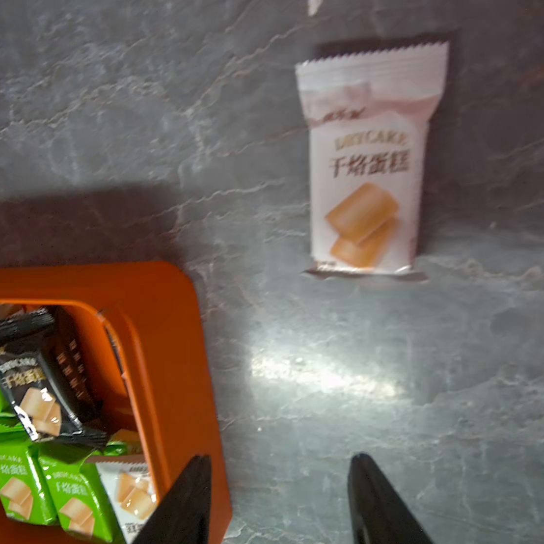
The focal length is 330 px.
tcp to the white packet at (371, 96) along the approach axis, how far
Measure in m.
The white packet at (371, 96): 0.084 m.
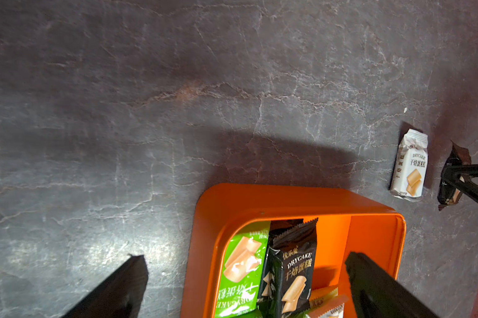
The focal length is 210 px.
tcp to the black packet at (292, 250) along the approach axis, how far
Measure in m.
The black packet at (292, 250): 0.051 m.
